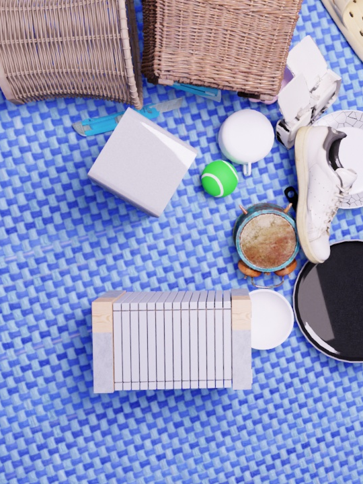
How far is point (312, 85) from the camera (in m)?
1.039
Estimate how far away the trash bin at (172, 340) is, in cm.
103.3
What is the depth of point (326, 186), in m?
1.028
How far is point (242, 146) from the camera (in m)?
1.065
